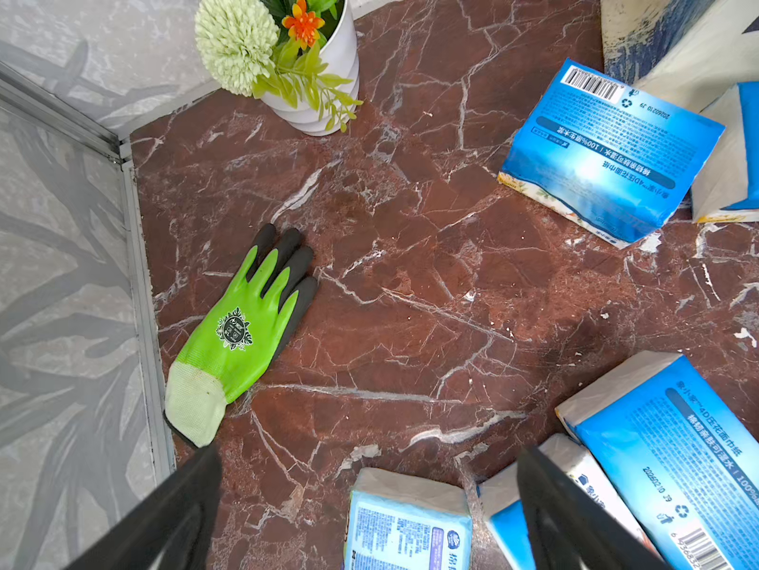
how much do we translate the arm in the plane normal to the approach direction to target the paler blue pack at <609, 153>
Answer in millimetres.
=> right: 189 / up: 60
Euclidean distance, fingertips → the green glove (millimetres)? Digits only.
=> 296
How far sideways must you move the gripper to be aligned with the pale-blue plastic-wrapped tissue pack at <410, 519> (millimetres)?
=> right: 31
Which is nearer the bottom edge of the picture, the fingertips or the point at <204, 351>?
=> the fingertips
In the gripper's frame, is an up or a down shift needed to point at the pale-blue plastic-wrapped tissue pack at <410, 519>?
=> down
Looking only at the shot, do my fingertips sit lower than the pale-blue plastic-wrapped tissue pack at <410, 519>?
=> no
